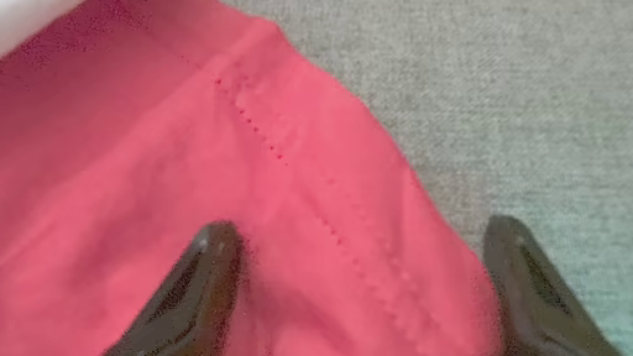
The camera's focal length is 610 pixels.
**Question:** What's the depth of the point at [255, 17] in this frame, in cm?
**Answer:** around 12.7 cm

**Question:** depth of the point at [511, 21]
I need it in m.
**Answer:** around 0.131 m

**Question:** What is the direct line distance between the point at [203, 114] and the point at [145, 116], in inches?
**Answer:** around 0.4 in

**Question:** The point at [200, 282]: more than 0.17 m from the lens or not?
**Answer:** no

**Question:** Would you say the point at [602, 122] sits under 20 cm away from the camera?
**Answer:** yes

